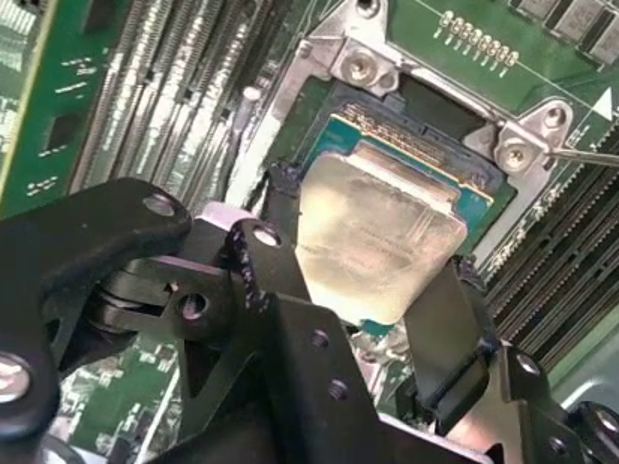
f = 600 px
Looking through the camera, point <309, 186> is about 5.5 inches away.
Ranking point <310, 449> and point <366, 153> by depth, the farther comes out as point <366, 153>.
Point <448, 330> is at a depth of 5.3 inches.
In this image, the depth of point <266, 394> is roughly 3.2 inches.
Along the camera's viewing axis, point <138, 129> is 6.3 inches out.
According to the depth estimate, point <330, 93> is 6.0 inches from the camera.
